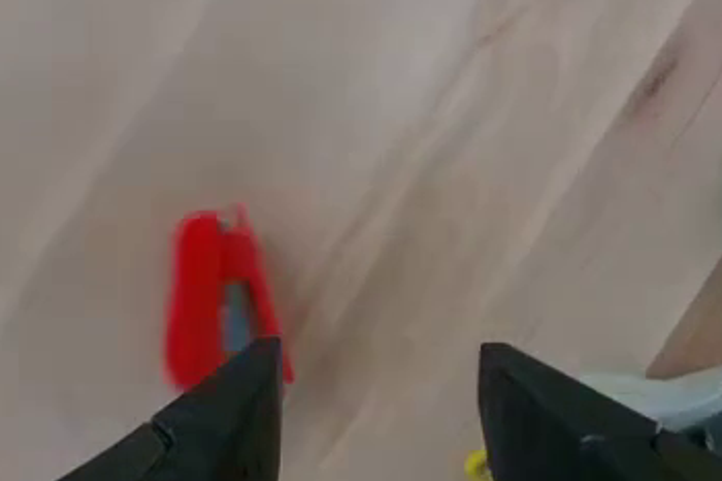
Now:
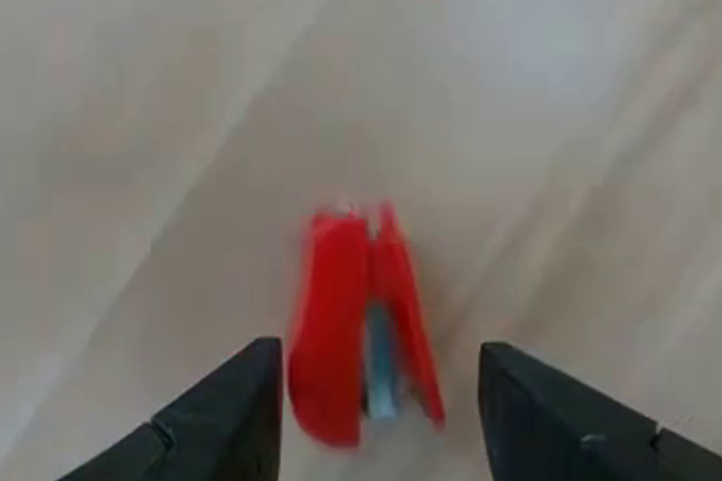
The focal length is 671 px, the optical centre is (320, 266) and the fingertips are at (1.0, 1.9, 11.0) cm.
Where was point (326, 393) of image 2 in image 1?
[195, 363]
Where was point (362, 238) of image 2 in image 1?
[216, 231]
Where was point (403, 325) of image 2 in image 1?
[255, 303]
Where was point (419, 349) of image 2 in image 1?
[269, 324]
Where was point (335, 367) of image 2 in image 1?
[201, 341]
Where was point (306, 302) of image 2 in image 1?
[175, 289]
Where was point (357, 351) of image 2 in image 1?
[218, 328]
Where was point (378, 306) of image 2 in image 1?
[234, 289]
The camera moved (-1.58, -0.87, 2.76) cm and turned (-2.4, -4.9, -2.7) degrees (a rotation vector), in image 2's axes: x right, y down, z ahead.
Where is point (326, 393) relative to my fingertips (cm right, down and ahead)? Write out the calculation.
Same point in image 1: (195, 363)
Lens distortion: small
Without the rotation = (195, 363) rotated by (2.4, 4.9, 2.7) degrees = (250, 329)
Parallax in x = 250 - 326 = -76 px
Pixels from centre = 250 - 320 = -70 px
Depth = (focal length · move right - pixels from centre · move ahead) / parallax = (671 · (-1.58) - (-70) · 2.76) / (-76) = (-1060.18 - (-193.2)) / (-76) = -866.98 / (-76) = 11.4 cm
Right of the camera = (x - centre x) · depth / focal length = (326 - 320) · 11.4 / 671 = 0.1 cm
Down from the camera = (y - centre y) · depth / focal length = (393 - 266) · 11.4 / 671 = 2.2 cm
From the fingertips = (right, down, depth) - fingertips = (0.1, 2.2, 11.4) - (1.0, 1.9, 11.0) = (-0.9, 0.3, 0.4) cm
Would closing now pinch that exact spot? yes
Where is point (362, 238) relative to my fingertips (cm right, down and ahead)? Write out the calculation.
Same point in image 1: (216, 231)
Lens distortion: small
Without the rotation = (216, 231) rotated by (2.4, 4.9, 2.7) degrees = (276, 200)
Parallax in x = 276 - 362 = -86 px
Pixels from centre = 276 - 320 = -44 px
Depth = (focal length · move right - pixels from centre · move ahead) / parallax = (671 · (-1.58) - (-44) · 2.76) / (-86) = (-1060.18 - (-121.44)) / (-86) = -938.74 / (-86) = 10.9 cm
Right of the camera = (x - centre x) · depth / focal length = (362 - 320) · 10.9 / 671 = 0.7 cm
Down from the camera = (y - centre y) · depth / focal length = (238 - 266) · 10.9 / 671 = -0.5 cm
From the fingertips = (right, down, depth) - fingertips = (0.7, -0.5, 10.9) - (1.0, 1.9, 11.0) = (-0.3, -2.4, -0.1) cm
Would closing now pinch that exact spot? no
